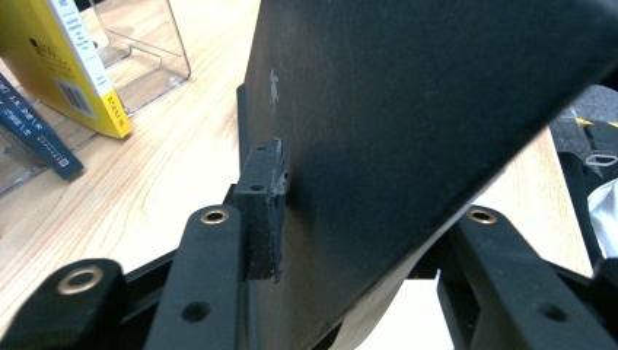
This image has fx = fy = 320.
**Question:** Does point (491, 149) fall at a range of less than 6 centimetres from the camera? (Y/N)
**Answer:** Y

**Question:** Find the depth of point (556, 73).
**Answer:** roughly 3.4 centimetres

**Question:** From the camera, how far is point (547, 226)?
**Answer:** roughly 20.5 centimetres

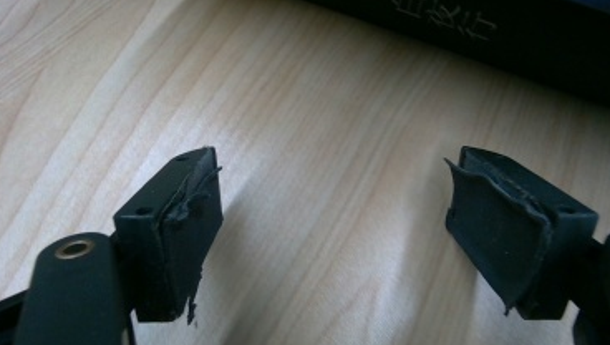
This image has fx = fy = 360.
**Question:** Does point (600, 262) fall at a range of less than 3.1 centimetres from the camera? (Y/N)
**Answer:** N

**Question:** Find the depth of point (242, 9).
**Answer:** roughly 14.3 centimetres

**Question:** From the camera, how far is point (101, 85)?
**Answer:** roughly 12.7 centimetres

